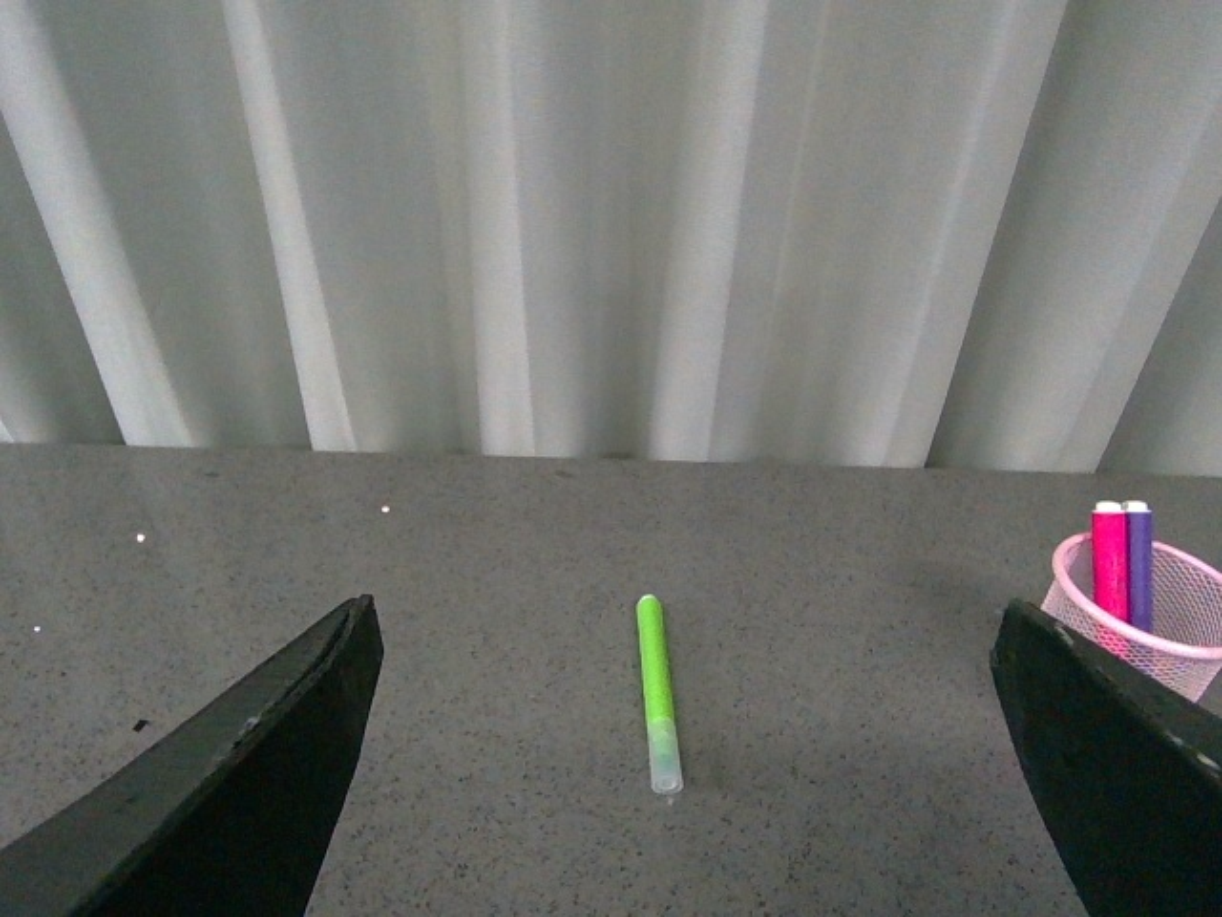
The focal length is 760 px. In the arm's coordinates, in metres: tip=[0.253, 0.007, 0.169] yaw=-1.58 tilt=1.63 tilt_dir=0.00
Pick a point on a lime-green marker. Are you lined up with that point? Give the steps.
Lime-green marker: at (655, 669)
Going straight down, the gripper lands: below the picture
Error right in the picture ≈ 0.024 m
Error up in the picture ≈ 0.259 m
Picture right, in the arm's axes = (cos(yaw), sin(yaw)) = (cos(-1.58), sin(-1.58)) = (-0.009, -1.000)
Picture up, in the arm's axes = (-sin(yaw), cos(yaw)) = (1.000, -0.009)
Move = error right × picture right + error up × picture up = 0.024 × (-0.009, -1.000) + 0.259 × (1.000, -0.009) = (0.259, -0.026) m
Target = tip + move = (0.253, 0.007) + (0.259, -0.026) = (0.512, -0.019) m
Distance to move = √(0.259² + (-0.026)²) = 0.260 m
Lined up (within 0.02 m)? 0.260 ≥ 0.02, so no
